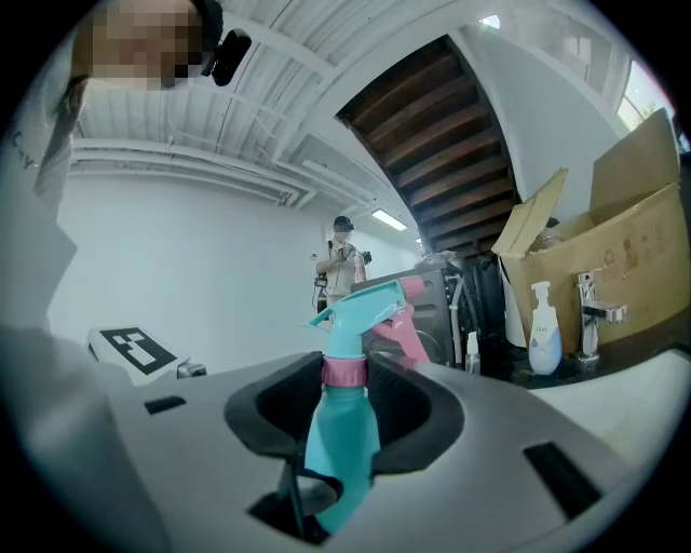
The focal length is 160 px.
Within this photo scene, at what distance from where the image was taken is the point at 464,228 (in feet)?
5.83

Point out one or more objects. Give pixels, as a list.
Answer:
- pink collar (346,371)

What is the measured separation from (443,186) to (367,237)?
180.9 centimetres

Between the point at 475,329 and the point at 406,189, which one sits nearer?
the point at 475,329

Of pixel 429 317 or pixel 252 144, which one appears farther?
pixel 252 144

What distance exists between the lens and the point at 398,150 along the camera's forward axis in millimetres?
1376

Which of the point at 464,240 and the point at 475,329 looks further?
the point at 464,240

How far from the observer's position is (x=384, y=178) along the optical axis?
2.02 m

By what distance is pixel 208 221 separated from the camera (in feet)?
4.79

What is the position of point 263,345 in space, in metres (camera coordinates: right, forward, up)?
(-0.879, 1.604, -0.780)

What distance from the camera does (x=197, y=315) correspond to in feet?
4.04

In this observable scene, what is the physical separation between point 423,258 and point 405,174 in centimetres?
95.1

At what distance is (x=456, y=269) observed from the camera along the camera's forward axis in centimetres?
65.8

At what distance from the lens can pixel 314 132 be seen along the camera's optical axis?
126.3cm

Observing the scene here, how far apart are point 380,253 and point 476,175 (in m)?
2.25

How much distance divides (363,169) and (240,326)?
2306 millimetres

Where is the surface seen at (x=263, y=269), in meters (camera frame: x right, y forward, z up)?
(-0.943, 1.807, 0.055)

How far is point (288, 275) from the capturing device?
2004 millimetres
